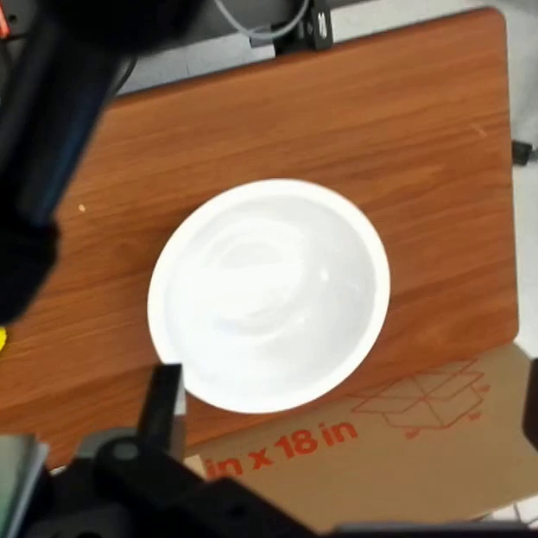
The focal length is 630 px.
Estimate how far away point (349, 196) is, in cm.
58.0
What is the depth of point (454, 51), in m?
0.556
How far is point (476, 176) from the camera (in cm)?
60.0
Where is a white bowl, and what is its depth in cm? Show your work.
Location: (269, 286)
Opposite edges: (196, 211), (343, 379)
Span in the image = √((343 − 196)² + (379 − 211)²) = 223 px
Actual span ≈ 19.8 cm
Depth = focal length × actual span ÷ span in the image = 630 × 19.8 ÷ 223 = 55.9 cm
